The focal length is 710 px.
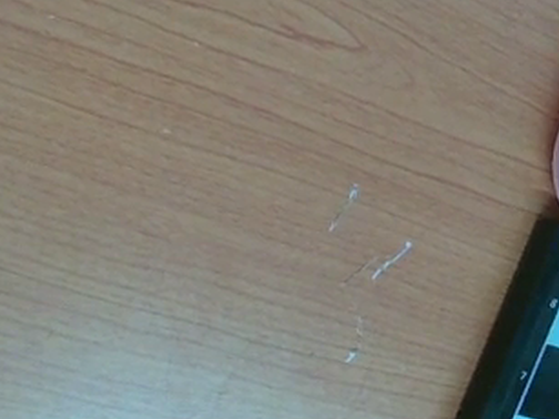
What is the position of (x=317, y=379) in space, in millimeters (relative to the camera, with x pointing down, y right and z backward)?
(66, 15, -277)

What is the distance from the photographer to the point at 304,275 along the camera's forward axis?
0.27 m

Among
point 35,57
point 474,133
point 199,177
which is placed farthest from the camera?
point 474,133

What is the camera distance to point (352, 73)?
0.853ft

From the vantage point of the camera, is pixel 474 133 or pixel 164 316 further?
pixel 474 133

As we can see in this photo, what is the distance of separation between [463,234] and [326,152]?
0.07 meters

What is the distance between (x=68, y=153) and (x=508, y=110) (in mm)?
168

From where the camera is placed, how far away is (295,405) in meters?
0.28

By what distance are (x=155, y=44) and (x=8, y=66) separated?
4.8 cm

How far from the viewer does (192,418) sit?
0.870 feet

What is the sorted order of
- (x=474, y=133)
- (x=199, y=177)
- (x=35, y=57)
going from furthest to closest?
(x=474, y=133) > (x=199, y=177) > (x=35, y=57)

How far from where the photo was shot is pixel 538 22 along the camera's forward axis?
0.28m

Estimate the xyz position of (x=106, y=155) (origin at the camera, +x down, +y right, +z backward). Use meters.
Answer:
(-0.018, -0.058, -0.240)

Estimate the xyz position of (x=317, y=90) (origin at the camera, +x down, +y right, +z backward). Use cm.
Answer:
(-4.3, 1.4, -25.7)

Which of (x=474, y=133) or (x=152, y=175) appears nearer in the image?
(x=152, y=175)

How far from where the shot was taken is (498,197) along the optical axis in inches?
11.29

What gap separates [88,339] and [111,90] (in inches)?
3.42

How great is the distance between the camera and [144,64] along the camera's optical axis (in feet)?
0.78

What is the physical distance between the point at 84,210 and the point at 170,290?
4.2cm

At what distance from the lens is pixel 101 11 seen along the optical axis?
9.12 inches

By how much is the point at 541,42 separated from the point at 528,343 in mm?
119

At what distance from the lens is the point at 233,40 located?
9.68 inches

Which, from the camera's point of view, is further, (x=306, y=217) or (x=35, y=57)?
(x=306, y=217)
